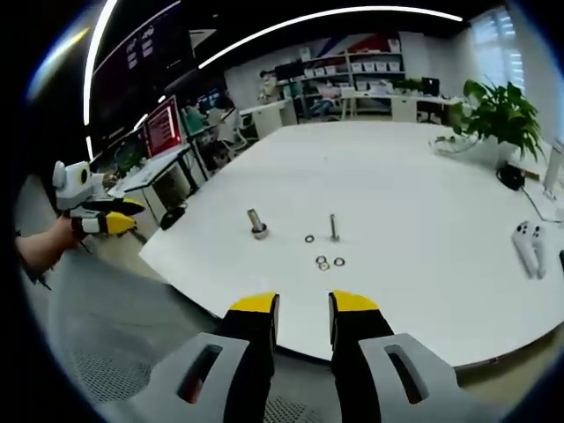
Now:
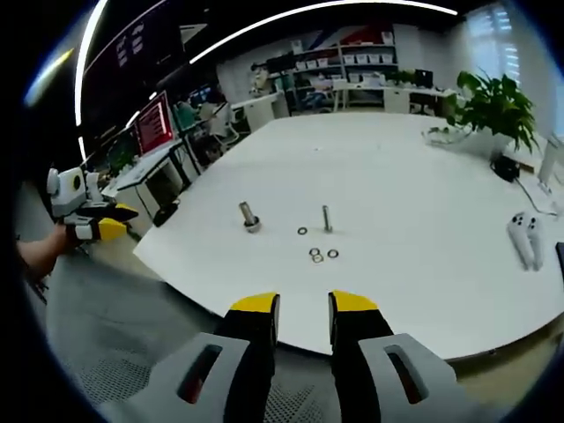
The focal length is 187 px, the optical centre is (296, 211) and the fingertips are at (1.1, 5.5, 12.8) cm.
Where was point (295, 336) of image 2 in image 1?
[297, 342]
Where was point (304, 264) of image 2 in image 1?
[310, 272]
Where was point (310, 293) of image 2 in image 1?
[314, 299]
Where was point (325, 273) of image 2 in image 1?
[331, 280]
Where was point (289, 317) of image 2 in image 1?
[292, 323]
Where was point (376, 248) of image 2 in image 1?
[382, 257]
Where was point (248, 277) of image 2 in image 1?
[253, 282]
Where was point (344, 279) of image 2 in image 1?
[348, 284]
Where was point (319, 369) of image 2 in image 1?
[320, 376]
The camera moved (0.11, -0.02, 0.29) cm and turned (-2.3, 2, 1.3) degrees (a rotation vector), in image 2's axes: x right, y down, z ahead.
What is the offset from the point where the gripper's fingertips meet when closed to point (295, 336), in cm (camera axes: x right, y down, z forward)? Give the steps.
Same point in image 1: (297, 342)
Lens distortion: too large to triangulate
Estimated depth ~ 21.8 cm
Right of the camera ~ -0.1 cm
Down from the camera ~ 17.3 cm
From the fingertips = (right, down, depth) - fingertips = (-0.1, 17.3, 21.8) - (1.1, 5.5, 12.8) = (-1.2, 11.8, 9.0) cm
If I closed now, would that point be between the fingertips? no
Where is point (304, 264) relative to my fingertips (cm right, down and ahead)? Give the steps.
Same point in image 1: (310, 272)
Lens distortion: small
Without the rotation = (310, 272) rotated by (2.3, -2, -1.3) degrees = (305, 263)
Parallax in x = 305 - 304 = 1 px, too small to triangulate
Estimated depth ~ 30.8 cm
Right of the camera ~ 1.4 cm
Down from the camera ~ 9.0 cm
From the fingertips = (right, down, depth) - fingertips = (1.4, 9.0, 30.8) - (1.1, 5.5, 12.8) = (0.3, 3.5, 18.0) cm
If I closed now, would that point be between the fingertips? no
